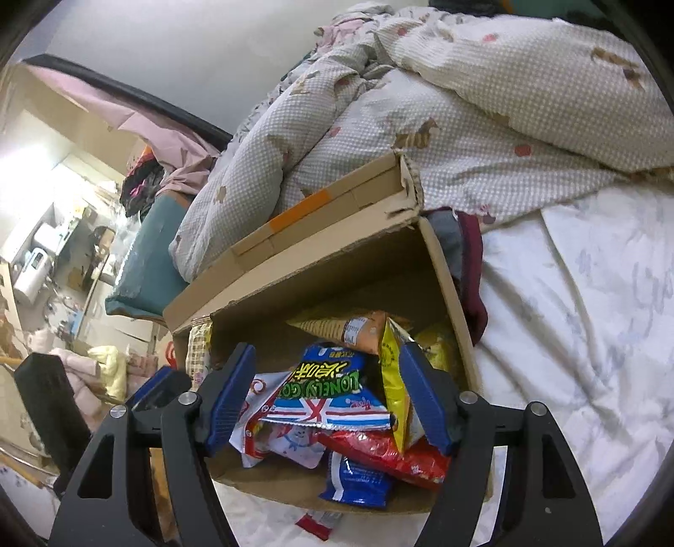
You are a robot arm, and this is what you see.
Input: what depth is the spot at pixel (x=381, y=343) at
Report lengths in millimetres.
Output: Roughly 162 millimetres from the viewpoint.
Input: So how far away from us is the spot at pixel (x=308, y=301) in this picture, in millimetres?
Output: I'd estimate 252 millimetres.
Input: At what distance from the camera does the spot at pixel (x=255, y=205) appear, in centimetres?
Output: Close to 40.3 centimetres.
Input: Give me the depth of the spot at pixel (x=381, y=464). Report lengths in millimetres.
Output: Around 128 millimetres.
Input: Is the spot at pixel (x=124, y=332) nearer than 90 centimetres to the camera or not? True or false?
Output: False.
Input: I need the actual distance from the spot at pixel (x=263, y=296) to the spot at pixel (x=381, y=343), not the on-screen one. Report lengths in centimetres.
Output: Straight line: 10.0 centimetres.
